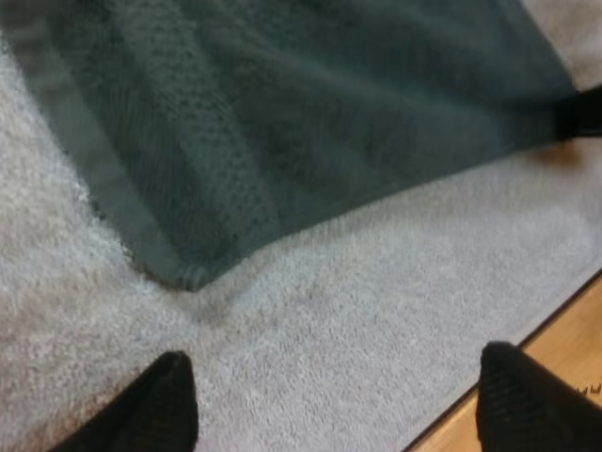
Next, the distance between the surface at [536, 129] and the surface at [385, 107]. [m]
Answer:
0.12 meters
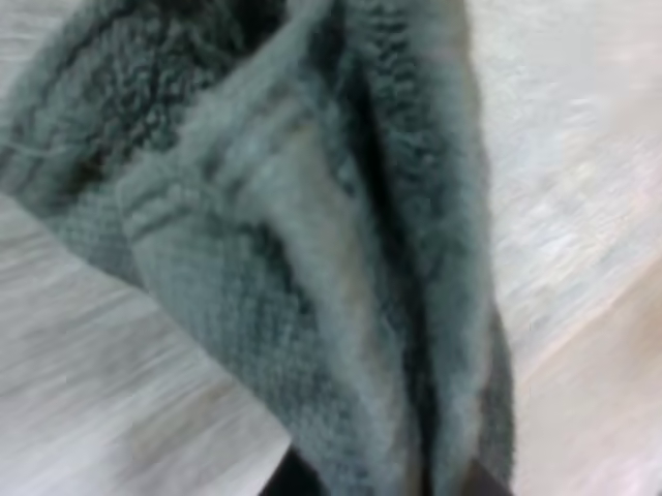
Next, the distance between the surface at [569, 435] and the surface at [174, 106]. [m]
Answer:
0.24 meters
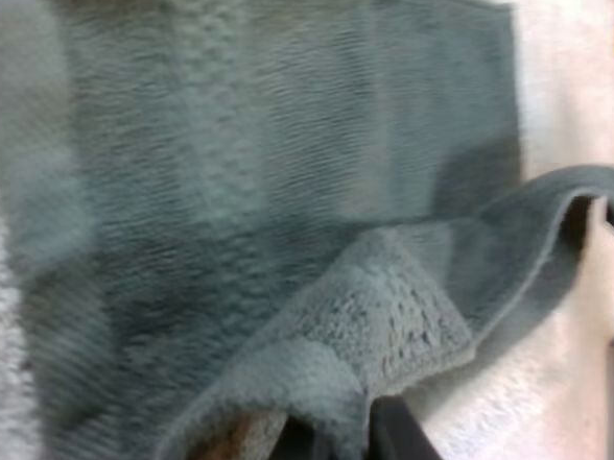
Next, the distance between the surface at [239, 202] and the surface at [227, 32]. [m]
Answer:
0.03 meters
